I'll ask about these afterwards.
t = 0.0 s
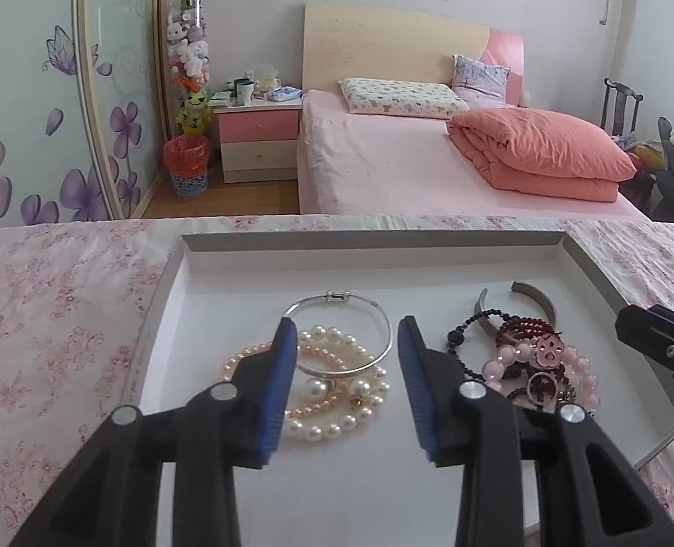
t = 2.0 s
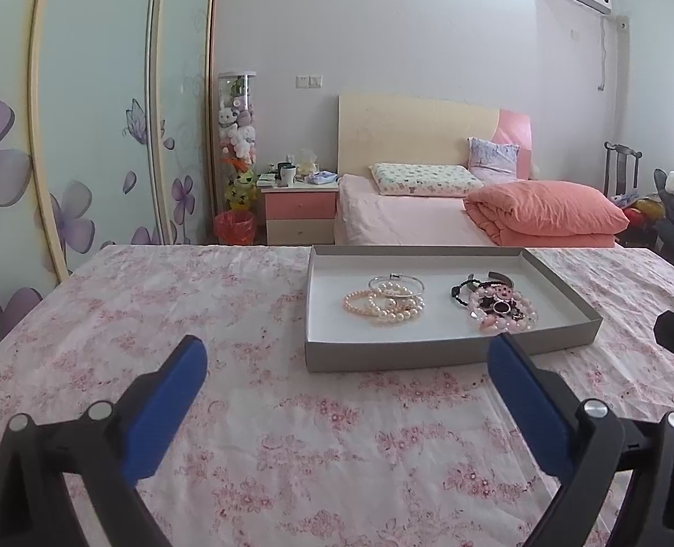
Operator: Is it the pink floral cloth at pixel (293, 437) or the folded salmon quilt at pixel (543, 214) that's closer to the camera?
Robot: the pink floral cloth
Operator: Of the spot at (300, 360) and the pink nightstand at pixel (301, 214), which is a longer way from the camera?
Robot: the pink nightstand at pixel (301, 214)
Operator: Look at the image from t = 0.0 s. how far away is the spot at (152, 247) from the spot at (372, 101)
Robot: 1490 mm
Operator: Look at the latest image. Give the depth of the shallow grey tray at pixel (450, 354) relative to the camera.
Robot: 290 mm
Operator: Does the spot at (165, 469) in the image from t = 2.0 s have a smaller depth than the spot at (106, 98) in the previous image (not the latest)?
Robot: yes
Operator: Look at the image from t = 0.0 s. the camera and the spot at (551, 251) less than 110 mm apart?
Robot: no
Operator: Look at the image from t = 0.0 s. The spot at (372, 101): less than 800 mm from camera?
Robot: no
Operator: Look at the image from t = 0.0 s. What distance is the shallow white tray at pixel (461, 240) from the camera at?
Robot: 253 mm
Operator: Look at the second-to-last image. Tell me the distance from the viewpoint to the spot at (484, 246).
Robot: 258 mm
